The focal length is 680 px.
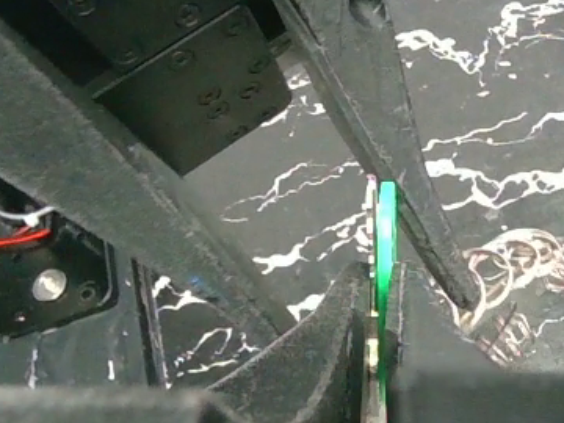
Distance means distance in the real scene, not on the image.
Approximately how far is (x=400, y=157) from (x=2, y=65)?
76mm

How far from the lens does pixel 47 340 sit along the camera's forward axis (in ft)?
1.404

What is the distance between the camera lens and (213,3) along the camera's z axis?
5.90 inches

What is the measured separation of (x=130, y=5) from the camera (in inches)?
5.51

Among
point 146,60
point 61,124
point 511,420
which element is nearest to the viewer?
point 511,420

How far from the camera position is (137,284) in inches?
16.92

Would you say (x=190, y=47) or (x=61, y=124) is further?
(x=190, y=47)

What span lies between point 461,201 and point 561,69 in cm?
11.9

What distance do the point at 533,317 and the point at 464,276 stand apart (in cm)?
21.8

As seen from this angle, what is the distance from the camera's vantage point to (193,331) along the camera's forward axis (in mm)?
405

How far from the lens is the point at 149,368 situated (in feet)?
1.321

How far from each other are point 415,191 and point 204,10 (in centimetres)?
6.0

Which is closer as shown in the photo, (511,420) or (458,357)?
(511,420)

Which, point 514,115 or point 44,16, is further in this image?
point 514,115

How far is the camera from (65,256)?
447 millimetres

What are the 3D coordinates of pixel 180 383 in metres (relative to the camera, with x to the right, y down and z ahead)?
(-0.053, 0.094, 0.393)

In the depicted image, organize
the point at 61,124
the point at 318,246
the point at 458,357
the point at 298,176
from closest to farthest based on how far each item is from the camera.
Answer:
the point at 458,357, the point at 61,124, the point at 318,246, the point at 298,176

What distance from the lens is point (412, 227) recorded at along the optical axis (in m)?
0.151

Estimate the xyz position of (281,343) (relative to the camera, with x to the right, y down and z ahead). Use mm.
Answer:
(0, 18, 97)

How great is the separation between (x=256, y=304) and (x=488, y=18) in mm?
372

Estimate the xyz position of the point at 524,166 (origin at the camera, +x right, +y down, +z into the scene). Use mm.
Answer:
(148, -27, 396)

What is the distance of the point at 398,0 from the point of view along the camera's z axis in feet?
1.587

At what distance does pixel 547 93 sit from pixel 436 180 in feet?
0.317
